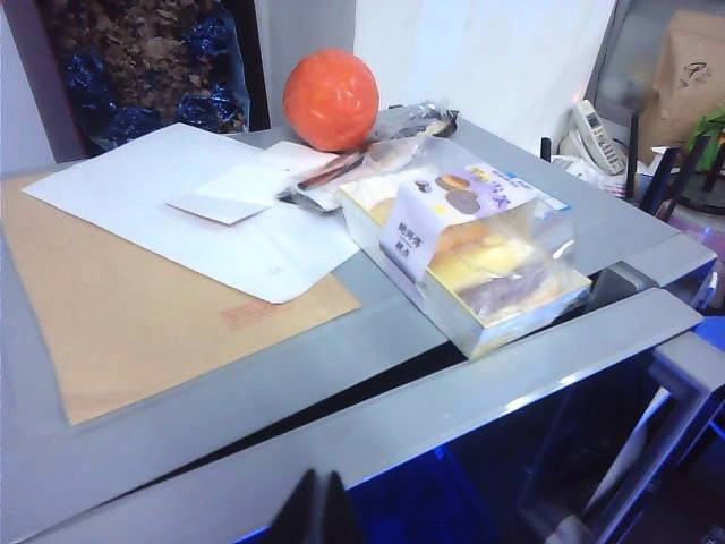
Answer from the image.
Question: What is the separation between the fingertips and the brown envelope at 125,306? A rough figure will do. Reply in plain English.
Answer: approx 21 cm

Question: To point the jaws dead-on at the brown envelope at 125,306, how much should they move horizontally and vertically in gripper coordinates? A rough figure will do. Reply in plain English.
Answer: Go 12 cm to the left and 6 cm down.

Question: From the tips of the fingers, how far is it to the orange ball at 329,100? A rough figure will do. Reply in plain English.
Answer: Distance is 34 cm.

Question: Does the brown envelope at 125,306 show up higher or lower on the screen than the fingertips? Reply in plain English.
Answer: In the photo, the brown envelope at 125,306 appears higher than the fingertips.

